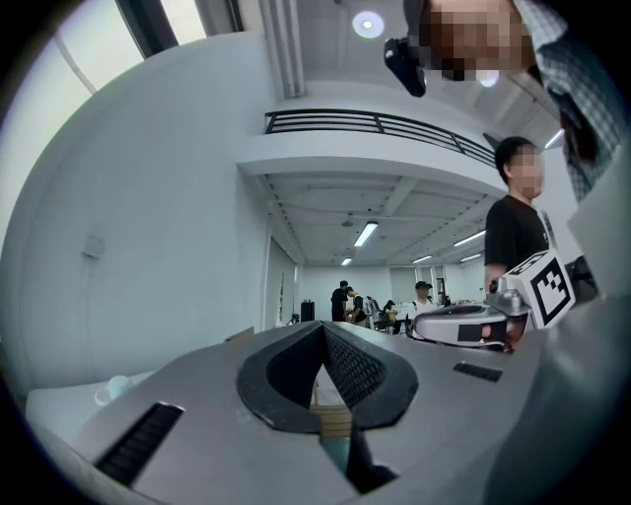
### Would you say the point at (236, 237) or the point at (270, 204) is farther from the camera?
The point at (270, 204), I'd say.

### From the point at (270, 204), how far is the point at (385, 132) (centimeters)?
195 centimeters or so.

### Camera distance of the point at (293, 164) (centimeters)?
About 133 centimeters.

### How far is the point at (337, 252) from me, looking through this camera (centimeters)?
Close to 505 centimeters.

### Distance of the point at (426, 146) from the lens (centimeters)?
I'd estimate 129 centimeters.

